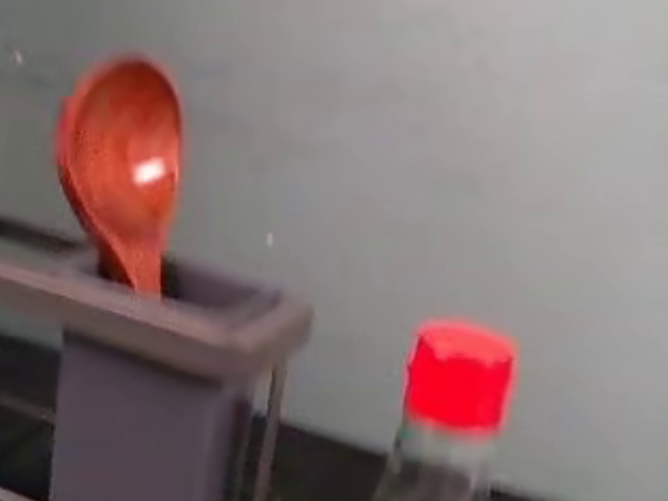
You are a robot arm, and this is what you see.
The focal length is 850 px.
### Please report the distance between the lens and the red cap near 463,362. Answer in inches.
9.0 inches from the camera.

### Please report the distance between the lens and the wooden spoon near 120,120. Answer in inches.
11.7 inches from the camera.

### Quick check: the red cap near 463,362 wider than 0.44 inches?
yes

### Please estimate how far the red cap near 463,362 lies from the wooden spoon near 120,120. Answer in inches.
Somewhere around 5.7 inches.

